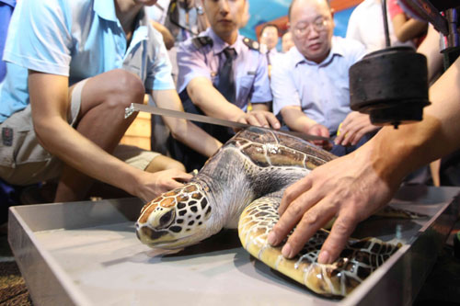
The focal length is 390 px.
What depth does the camera see the eyeglasses at? [feet]
About 4.5 feet.

Measure longest side of the eyeglasses. [feet]
About 0.4 feet.

